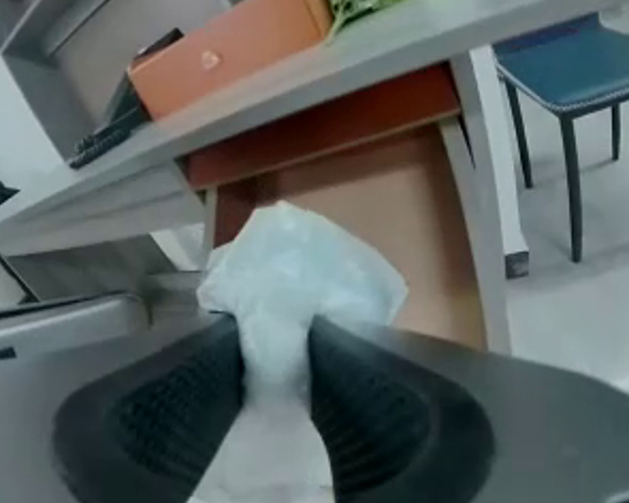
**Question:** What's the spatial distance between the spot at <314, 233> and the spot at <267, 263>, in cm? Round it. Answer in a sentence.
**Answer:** My estimate is 2 cm.

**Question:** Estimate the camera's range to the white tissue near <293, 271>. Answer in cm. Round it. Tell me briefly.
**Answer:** Roughly 11 cm.

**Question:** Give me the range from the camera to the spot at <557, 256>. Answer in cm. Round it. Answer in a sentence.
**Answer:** I'd estimate 82 cm.

